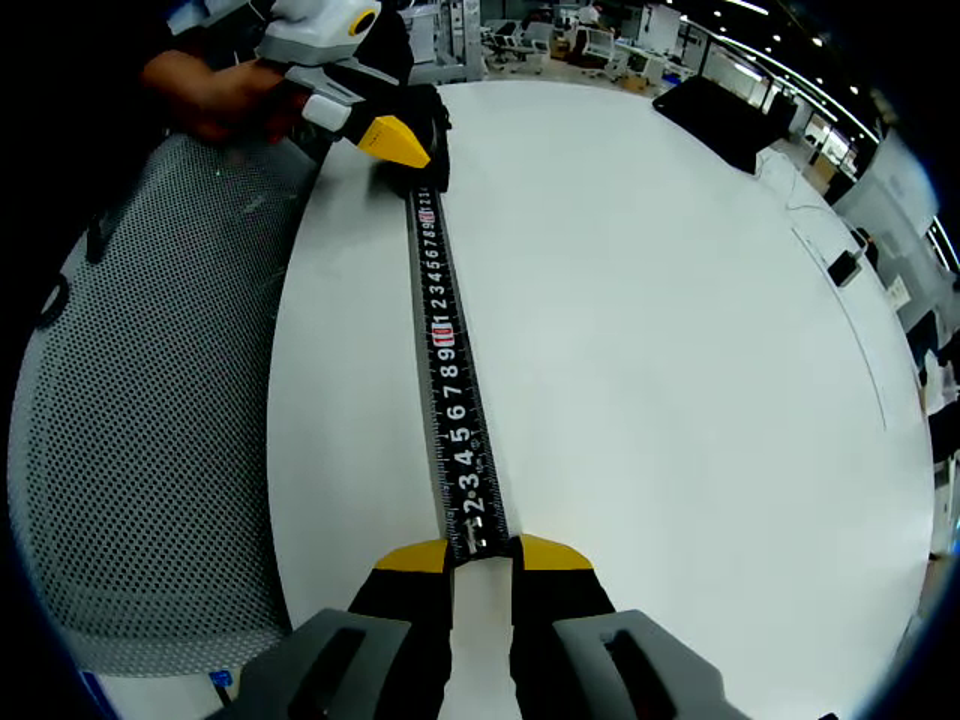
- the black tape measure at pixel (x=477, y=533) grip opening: 2 centimetres.
